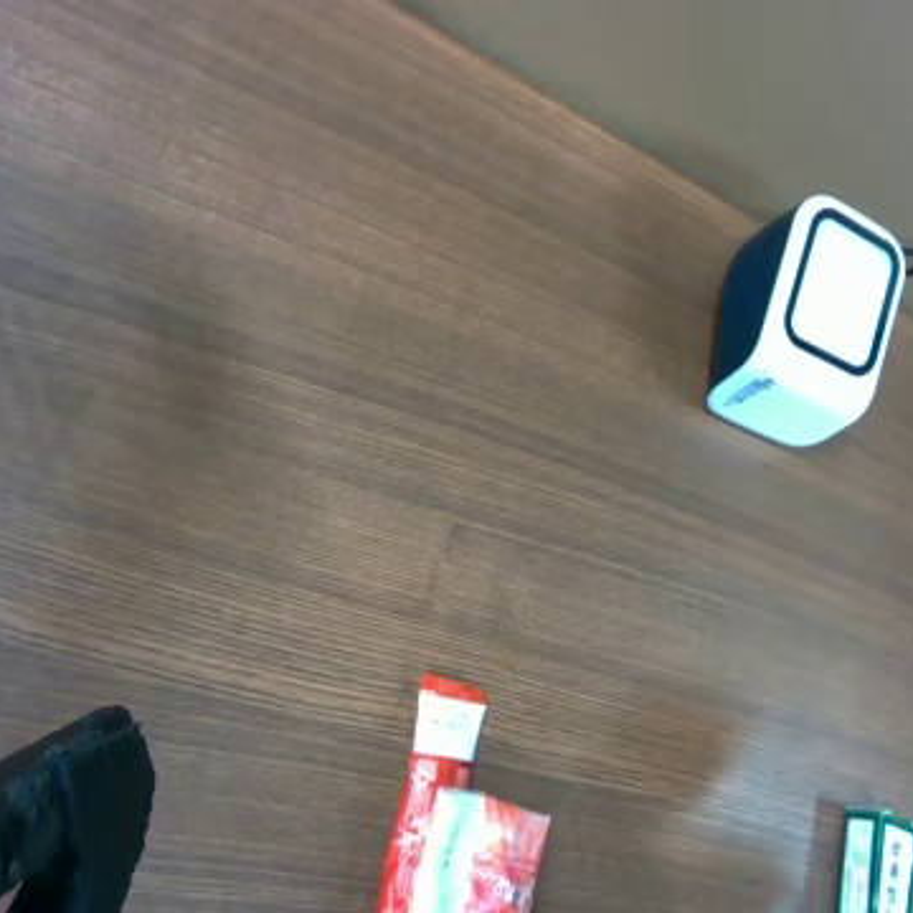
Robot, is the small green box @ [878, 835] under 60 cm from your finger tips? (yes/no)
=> Yes
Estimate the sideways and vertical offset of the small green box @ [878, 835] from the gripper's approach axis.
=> 17.7 cm right; 31.8 cm down
